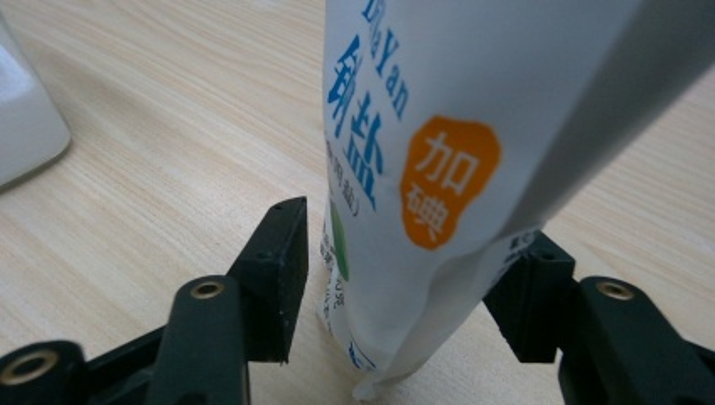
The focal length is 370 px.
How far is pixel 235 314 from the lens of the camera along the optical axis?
6.2 centimetres

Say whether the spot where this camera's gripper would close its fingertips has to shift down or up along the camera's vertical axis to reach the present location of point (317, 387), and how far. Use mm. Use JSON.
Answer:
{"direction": "down", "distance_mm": 57}

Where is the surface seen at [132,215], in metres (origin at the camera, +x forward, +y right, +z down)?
(0.162, -0.100, 0.005)

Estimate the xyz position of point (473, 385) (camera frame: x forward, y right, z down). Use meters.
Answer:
(0.138, 0.044, 0.069)

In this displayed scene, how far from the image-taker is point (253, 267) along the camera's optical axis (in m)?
0.072

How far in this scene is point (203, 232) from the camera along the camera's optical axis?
16.2 centimetres

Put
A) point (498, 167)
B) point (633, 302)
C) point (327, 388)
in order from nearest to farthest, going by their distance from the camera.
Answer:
point (498, 167), point (633, 302), point (327, 388)

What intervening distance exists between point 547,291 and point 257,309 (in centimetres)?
6.0

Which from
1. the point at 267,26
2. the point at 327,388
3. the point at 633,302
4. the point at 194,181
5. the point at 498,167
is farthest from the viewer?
the point at 267,26

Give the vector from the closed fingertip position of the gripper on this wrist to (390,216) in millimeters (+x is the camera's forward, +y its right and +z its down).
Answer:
(-65, -5, -7)

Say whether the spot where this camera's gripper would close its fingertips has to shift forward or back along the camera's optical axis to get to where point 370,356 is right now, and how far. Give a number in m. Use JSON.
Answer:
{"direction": "back", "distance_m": 0.022}

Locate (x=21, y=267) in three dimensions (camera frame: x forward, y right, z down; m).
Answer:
(0.141, -0.130, 0.025)

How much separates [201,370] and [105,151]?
174 millimetres

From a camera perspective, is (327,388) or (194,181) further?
(194,181)

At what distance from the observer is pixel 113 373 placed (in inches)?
2.46

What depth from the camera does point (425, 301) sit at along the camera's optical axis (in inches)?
2.43

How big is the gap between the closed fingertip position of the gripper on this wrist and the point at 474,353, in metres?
0.073

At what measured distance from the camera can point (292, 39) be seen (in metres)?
0.270

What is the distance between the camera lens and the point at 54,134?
0.167 metres

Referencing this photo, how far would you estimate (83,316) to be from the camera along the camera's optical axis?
0.133m

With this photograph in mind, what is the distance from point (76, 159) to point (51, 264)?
0.058m

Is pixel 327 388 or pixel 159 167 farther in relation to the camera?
pixel 159 167

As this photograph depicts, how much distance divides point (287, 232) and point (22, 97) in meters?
0.147

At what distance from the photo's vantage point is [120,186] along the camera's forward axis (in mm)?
170

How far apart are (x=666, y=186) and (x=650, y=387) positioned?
24.1 cm

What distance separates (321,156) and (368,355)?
12.8 centimetres

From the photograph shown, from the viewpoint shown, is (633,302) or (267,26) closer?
(633,302)
